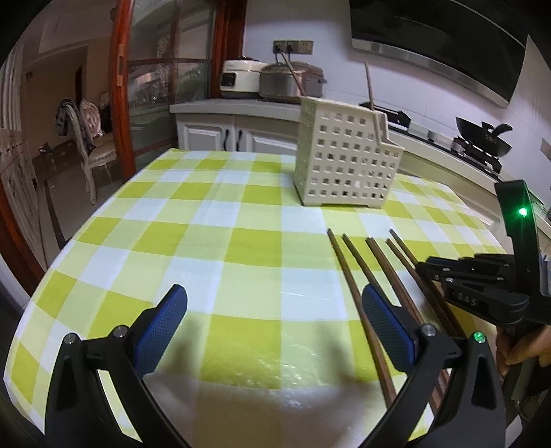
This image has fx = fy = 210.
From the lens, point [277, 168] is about 40.9 centimeters away.
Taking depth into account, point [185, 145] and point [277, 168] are 76.3 centimeters apart.
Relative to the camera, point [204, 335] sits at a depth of 14.3 centimeters.
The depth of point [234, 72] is 85.6 centimeters.
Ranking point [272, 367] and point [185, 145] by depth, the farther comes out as point [185, 145].
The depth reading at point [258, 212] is 27.9 centimeters.
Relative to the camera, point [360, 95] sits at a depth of 92.7 centimeters.
